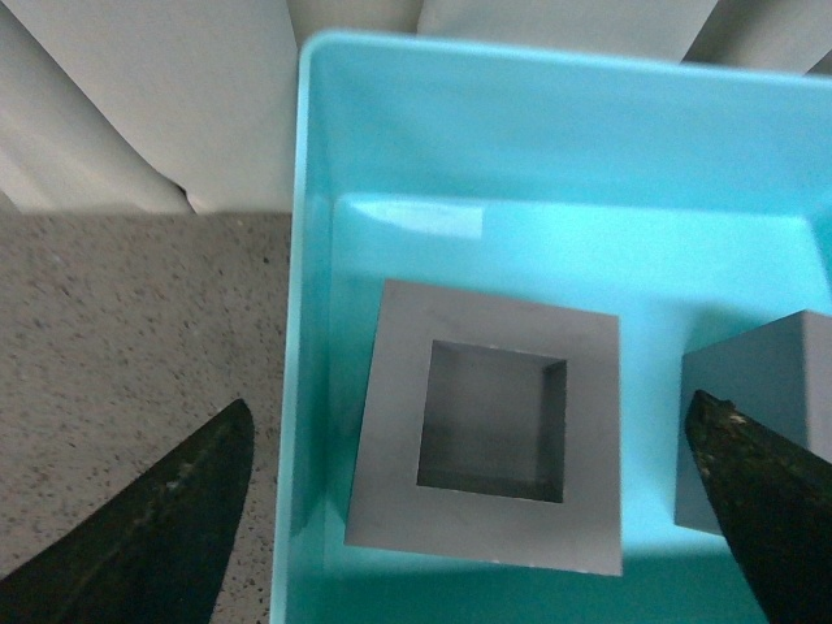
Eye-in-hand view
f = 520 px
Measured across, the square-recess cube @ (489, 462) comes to 8.9 cm.
